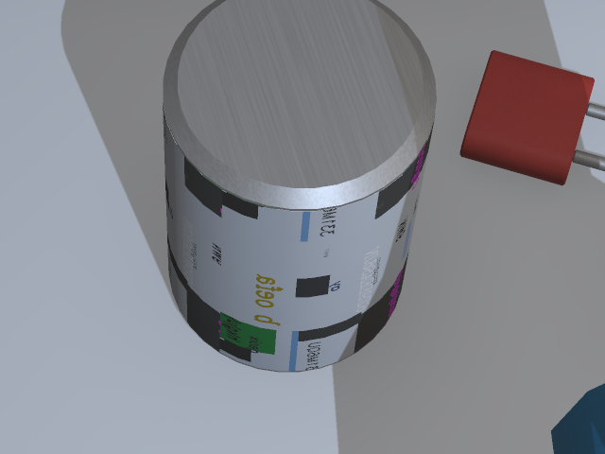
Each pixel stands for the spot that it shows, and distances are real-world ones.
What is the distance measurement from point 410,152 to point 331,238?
0.032 m

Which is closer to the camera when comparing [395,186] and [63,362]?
[395,186]

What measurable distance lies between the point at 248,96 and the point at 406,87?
42 mm

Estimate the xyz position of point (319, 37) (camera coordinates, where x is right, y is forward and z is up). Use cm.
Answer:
(0.4, 53.1, 5.1)

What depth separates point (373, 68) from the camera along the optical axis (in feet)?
1.728

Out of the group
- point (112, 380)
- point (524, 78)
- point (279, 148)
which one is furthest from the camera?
point (524, 78)

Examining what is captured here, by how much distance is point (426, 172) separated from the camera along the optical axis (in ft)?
2.099

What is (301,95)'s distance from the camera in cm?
52.2

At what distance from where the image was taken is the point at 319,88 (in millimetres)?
523

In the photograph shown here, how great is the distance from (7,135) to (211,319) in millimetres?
105

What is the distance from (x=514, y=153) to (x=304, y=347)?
0.102 meters

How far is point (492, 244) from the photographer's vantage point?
0.628m

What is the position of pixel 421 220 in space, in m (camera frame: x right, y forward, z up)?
(0.038, 0.631, 0.002)

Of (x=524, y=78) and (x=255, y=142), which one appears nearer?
(x=255, y=142)

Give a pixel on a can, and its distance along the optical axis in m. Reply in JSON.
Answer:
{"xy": [293, 174], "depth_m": 0.510}

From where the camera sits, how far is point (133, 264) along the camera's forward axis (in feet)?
2.030

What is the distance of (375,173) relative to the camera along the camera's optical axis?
51.2 centimetres

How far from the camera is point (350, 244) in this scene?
0.533 metres
